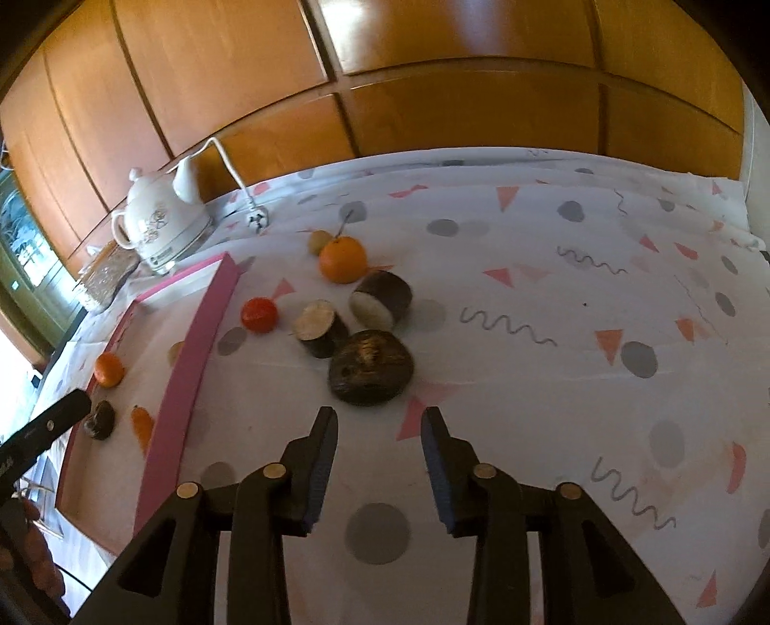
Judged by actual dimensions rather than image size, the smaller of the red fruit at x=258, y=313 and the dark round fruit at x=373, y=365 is the red fruit.
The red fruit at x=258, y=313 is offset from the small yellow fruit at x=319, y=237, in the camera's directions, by 35 mm left, 76 mm down and 54 mm back.
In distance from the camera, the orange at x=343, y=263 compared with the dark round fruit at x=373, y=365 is farther.
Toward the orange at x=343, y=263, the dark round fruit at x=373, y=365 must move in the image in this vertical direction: up.
